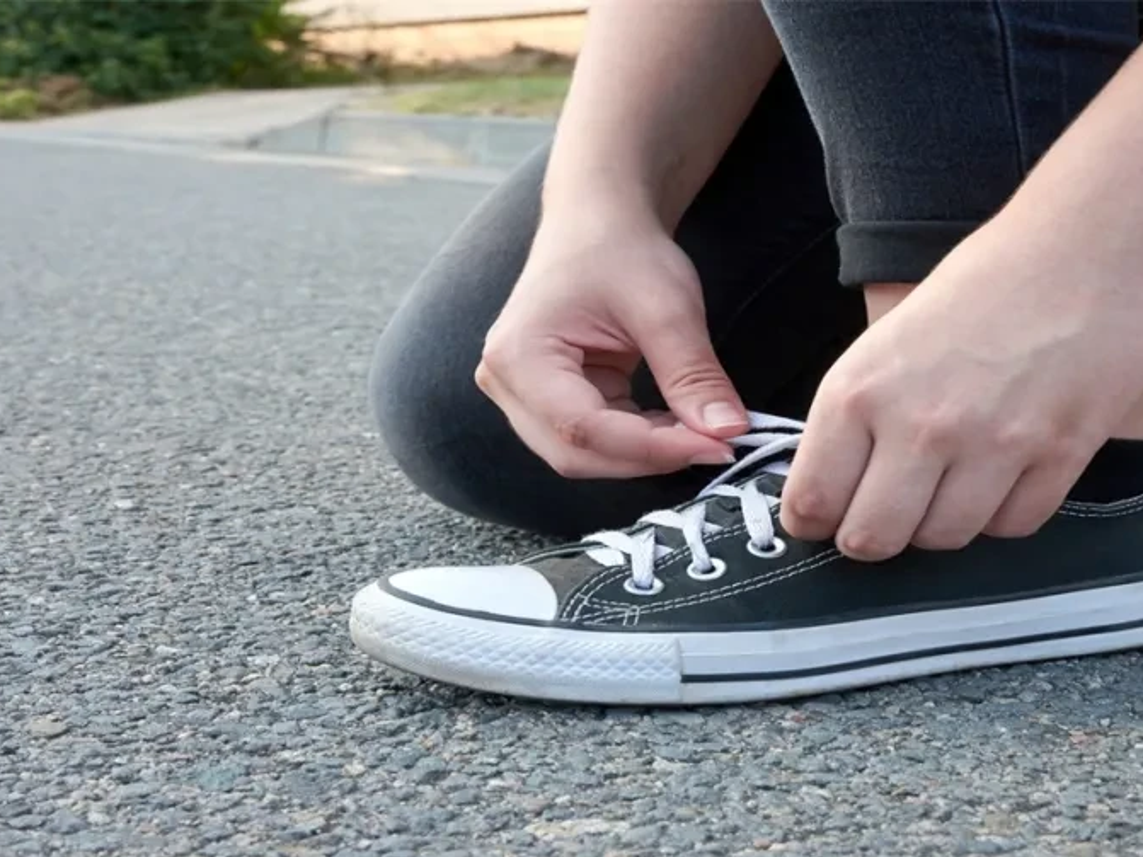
**Question:** What's the range from the camera to the white toe cap at (482, 590), in centimeters? Leave out the unit.
**Answer:** 81.2

